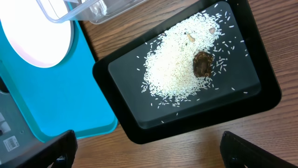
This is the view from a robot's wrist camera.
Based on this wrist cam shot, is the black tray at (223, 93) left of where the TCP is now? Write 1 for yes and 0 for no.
0
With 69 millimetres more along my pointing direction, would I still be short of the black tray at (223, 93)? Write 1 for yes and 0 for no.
1
